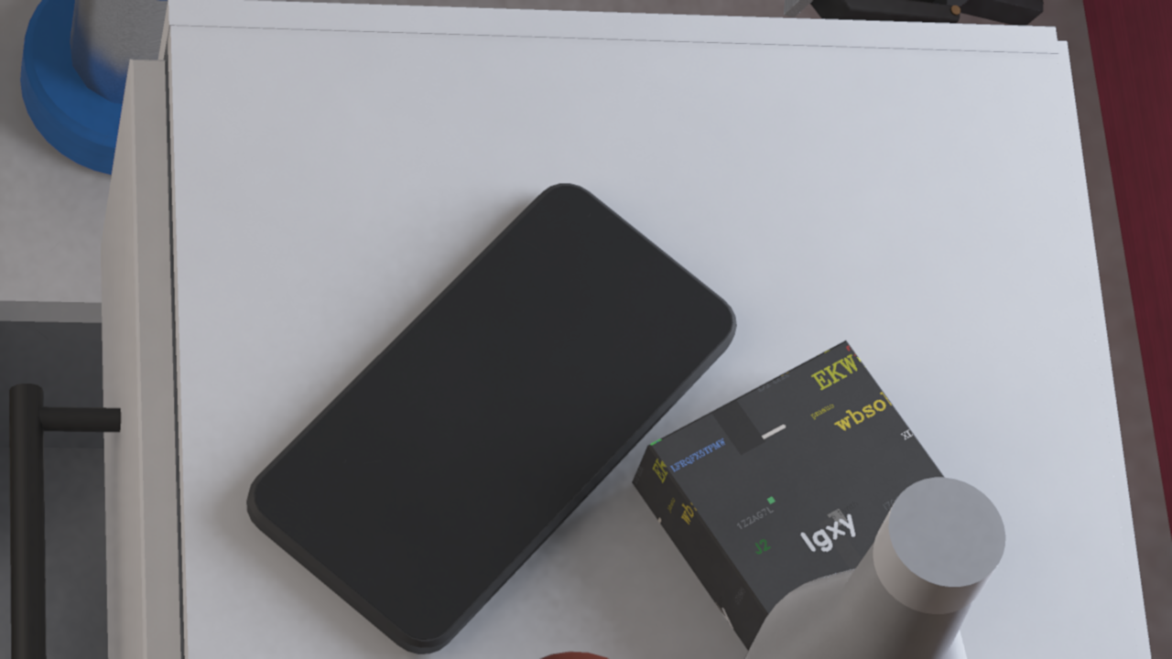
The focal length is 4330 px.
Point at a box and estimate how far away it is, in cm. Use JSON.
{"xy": [783, 483], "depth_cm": 130.7}
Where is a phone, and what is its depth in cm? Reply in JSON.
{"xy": [491, 417], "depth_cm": 132.2}
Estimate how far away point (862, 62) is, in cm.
141.5
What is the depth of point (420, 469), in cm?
131.0
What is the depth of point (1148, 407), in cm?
220.8
